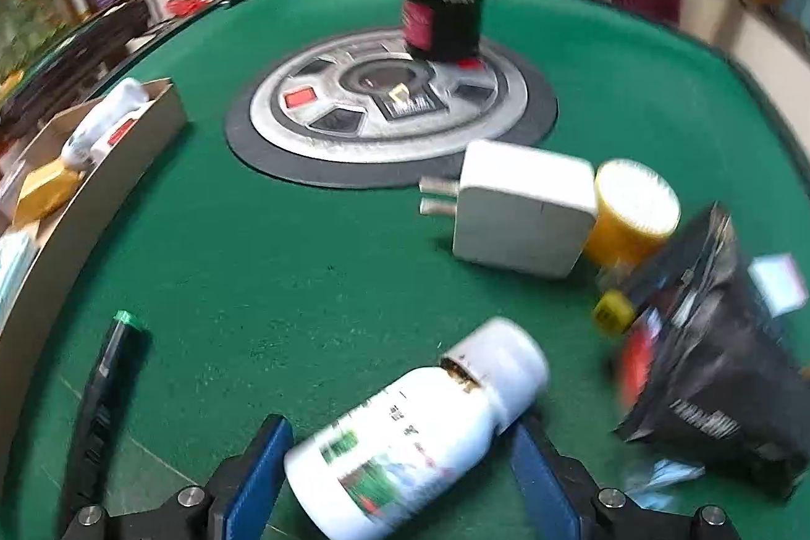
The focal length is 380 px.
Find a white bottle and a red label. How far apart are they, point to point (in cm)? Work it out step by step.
White bottle: pixel (370, 469), depth ≈ 9.1 cm
Red label: pixel (418, 17), depth ≈ 19.3 cm
Difference in the image plane ≈ 24.0 cm
Depth difference = 19.3 - 9.1 = 10.2 cm
Distance = √(difference in the image plane² + depth difference²) = √(24.0² + 10.2²) = 26.1 cm
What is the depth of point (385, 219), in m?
0.166
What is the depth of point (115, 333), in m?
0.133
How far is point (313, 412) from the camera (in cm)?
13.0
